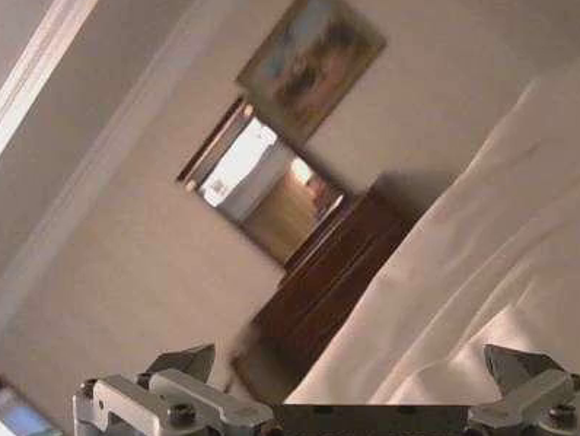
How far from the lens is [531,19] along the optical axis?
3.038m

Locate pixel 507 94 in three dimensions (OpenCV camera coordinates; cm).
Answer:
(122.2, -69.5, 314.2)

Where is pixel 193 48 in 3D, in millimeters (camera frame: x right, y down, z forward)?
(-586, -1031, 3535)

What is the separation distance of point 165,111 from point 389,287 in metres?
3.132

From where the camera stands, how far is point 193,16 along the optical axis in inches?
136.76

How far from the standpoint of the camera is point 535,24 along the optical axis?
9.967 ft

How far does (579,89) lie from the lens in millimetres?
1204

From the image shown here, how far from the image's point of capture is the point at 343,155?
3.450 metres

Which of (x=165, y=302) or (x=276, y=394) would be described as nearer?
(x=276, y=394)

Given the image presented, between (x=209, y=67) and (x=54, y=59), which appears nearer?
(x=54, y=59)

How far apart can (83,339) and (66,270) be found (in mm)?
512

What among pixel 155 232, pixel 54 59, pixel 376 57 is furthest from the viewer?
pixel 155 232

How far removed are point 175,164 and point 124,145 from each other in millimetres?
367

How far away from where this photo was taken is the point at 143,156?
3.758 m

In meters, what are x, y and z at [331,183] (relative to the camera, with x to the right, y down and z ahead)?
(0.256, -0.212, 3.477)

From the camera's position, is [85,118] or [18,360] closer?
[85,118]

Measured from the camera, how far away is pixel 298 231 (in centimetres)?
359.5

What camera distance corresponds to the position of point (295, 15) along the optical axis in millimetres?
3347

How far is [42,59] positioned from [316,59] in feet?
4.804

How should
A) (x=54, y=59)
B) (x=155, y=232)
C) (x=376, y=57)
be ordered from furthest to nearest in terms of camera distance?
(x=155, y=232) → (x=376, y=57) → (x=54, y=59)

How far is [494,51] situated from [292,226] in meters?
1.563

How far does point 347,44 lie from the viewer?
10.854ft

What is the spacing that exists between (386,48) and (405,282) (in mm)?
2744
